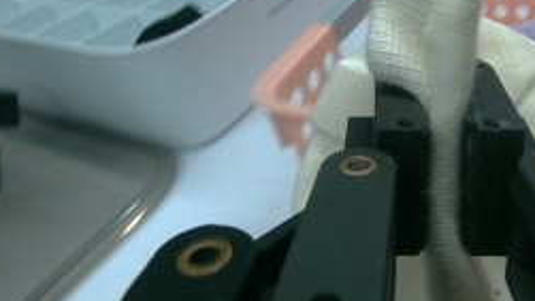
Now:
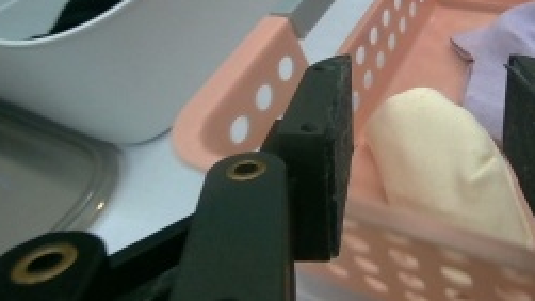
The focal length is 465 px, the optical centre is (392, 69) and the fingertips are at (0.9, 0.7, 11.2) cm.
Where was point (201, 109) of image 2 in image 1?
[270, 81]
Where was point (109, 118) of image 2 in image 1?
[174, 123]
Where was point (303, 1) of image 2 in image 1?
[342, 13]
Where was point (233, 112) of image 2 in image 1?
[293, 85]
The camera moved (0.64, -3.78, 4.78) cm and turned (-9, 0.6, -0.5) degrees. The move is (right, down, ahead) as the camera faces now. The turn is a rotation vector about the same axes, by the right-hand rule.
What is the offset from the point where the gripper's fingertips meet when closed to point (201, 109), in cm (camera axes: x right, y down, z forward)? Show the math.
Same point in image 1: (270, 81)
Lens distortion: small
With the camera's turn undone = (270, 81) rotated by (9, -0.6, 0.5) degrees = (264, 6)
Disparity in y = 6 − 109 = -103 px
Pixels from centre = 6 − 69 = -63 px
Depth = (focal length × move down − pixels from centre × move ahead) / disparity = (465 × (-3.78) − (-63) × 4.78) / (-103) = (-1757.7 − (-301.14)) / (-103) = -1456.56 / (-103) = 14.1 cm
Right of the camera = (x − centre x) × depth / focal length = (201 − 392) × 14.1 / 465 = -5.8 cm
Down from the camera = (y − centre y) × depth / focal length = (109 − 69) × 14.1 / 465 = 1.2 cm
From the fingertips = (right, down, depth) − fingertips = (-5.8, 1.2, 14.1) − (0.9, 0.7, 11.2) = (-6.7, 0.5, 2.9) cm
If I closed now, would that point be between the fingertips? no
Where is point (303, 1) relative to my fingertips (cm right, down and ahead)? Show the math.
Same point in image 1: (342, 13)
Lens distortion: small
With the camera's turn undone = (342, 13) rotated by (9, -0.6, 0.5) degrees = (336, -64)
Disparity in y = -64 − 1 = -65 px
Pixels from centre = -64 − 69 = -133 px
Depth = (focal length × move down − pixels from centre × move ahead) / disparity = (465 × (-3.78) − (-133) × 4.78) / (-65) = (-1757.7 − (-635.74)) / (-65) = -1121.96 / (-65) = 17.3 cm
Right of the camera = (x − centre x) × depth / focal length = (303 − 392) × 17.3 / 465 = -3.3 cm
Down from the camera = (y − centre y) × depth / focal length = (1 − 69) × 17.3 / 465 = -2.5 cm
From the fingertips = (right, down, depth) − fingertips = (-3.3, -2.5, 17.3) − (0.9, 0.7, 11.2) = (-4.2, -3.2, 6.1) cm
If I closed now, would that point be between the fingertips? no
